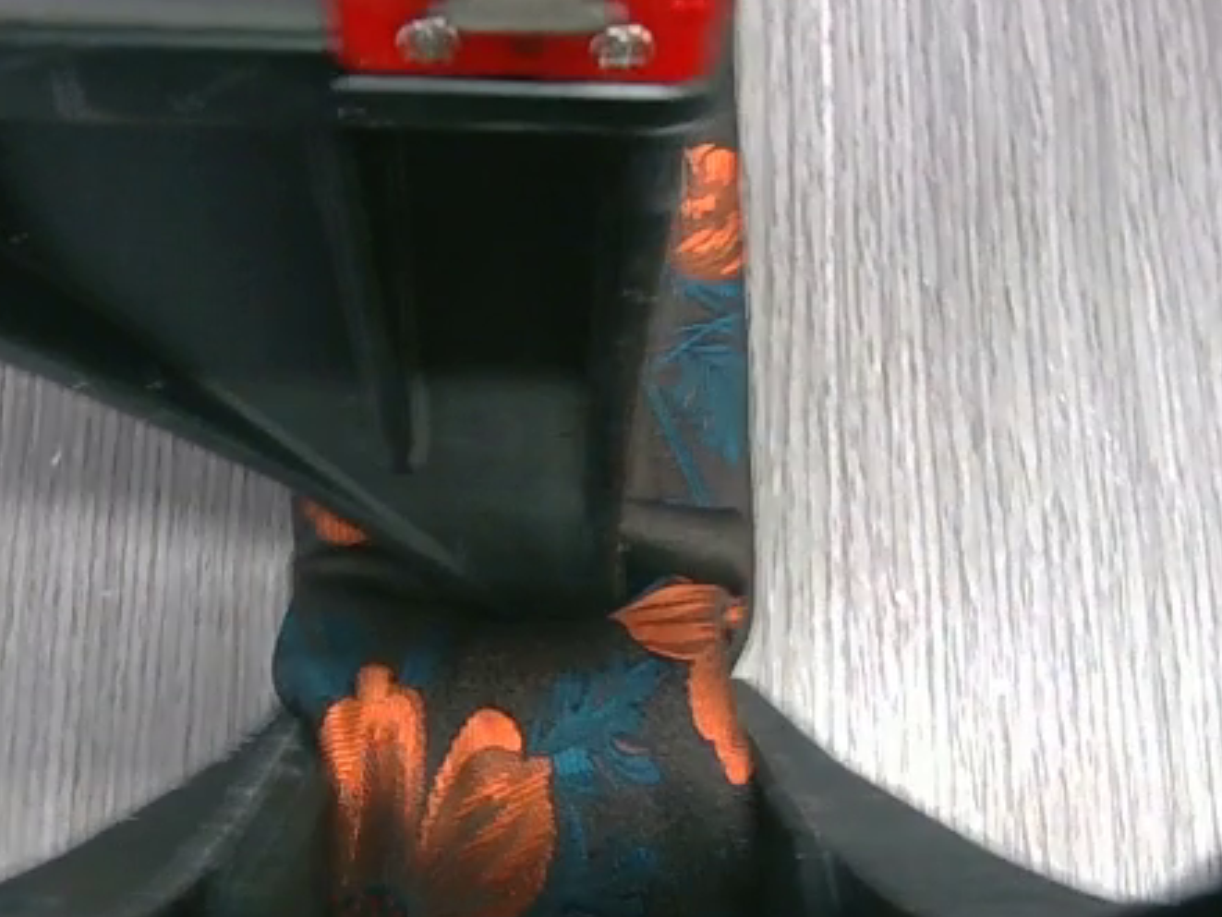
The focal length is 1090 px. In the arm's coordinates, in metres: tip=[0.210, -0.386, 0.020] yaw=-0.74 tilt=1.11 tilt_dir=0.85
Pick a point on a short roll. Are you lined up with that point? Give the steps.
Short roll: at (464, 868)
Going straight down, the gripper lands at: (537, 701)
Error right in the picture ≈ -0.005 m
Error up in the picture ≈ -0.021 m
Picture right, in the arm's axes = (cos(yaw), sin(yaw)) = (cos(-0.74), sin(-0.74)) = (0.738, -0.674)
Picture up, in the arm's axes = (-sin(yaw), cos(yaw)) = (0.674, 0.738)
Move = error right × picture right + error up × picture up = -0.005 × (0.738, -0.674) + (-0.021) × (0.674, 0.738) = (-0.018, -0.012) m
Target = tip + move = (0.210, -0.386) + (-0.018, -0.012) = (0.192, -0.398) m
Length of the move = √((-0.018)² + (-0.012)²) = 0.022 m
Lined up (within 0.02 m)? 0.022 ≥ 0.02, so no
